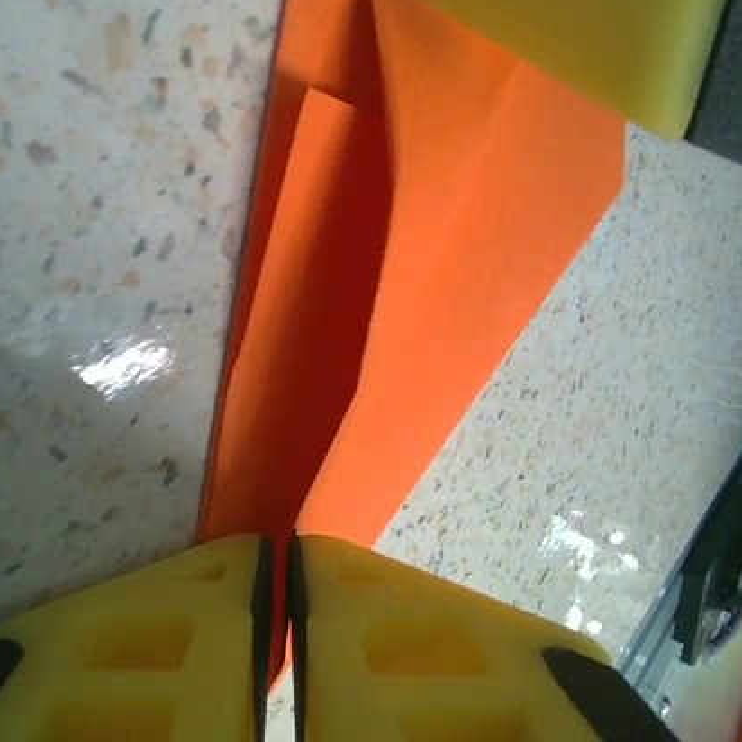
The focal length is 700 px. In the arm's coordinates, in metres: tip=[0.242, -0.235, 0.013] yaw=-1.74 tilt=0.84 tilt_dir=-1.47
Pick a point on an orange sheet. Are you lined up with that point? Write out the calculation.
Orange sheet: at (436, 177)
Going straight down, the gripper lands at: (251, 551)
Gap right in the image ≈ 0.032 m
Gap up in the image ≈ 0.049 m
Image right, in the arm's axes = (cos(yaw), sin(yaw)) = (cos(-1.74), sin(-1.74)) = (-0.168, -0.986)
Image up, in the arm's axes = (-sin(yaw), cos(yaw)) = (0.986, -0.168)
Move = gap right × image right + gap up × image up = 0.032 × (-0.168, -0.986) + 0.049 × (0.986, -0.168) = (0.043, -0.040) m
Goal = tip + move = (0.242, -0.235) + (0.043, -0.040) = (0.285, -0.275) m
Length of the move = √(0.043² + (-0.040)²) = 0.059 m
Lined up (within 0.02 m)? 0.059 ≥ 0.02, so no
